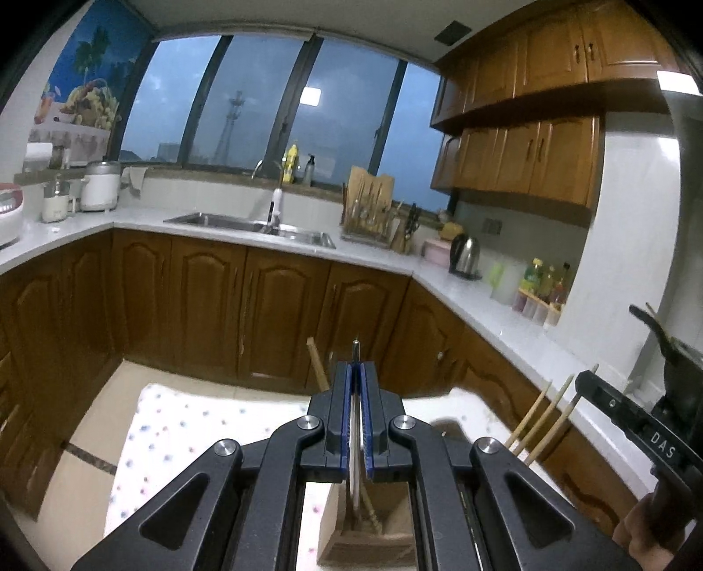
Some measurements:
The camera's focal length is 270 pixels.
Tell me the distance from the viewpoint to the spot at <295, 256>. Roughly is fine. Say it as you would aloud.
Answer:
one thousand forty-two millimetres
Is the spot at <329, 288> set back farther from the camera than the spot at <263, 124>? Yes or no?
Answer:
no
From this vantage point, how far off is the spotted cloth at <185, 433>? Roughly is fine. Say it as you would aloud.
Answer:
two hundred sixty-one millimetres
